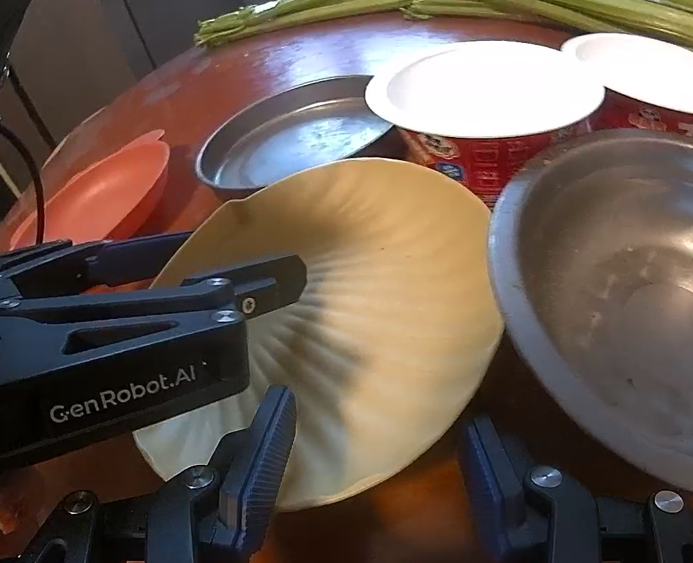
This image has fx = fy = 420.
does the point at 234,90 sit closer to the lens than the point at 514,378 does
No
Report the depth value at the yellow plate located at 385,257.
Relative to the camera, the yellow plate located at 385,257 sits at a depth of 169 mm.
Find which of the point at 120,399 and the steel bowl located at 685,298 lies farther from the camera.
Comparing the steel bowl located at 685,298 and the point at 120,399, the more distant object is the steel bowl located at 685,298.
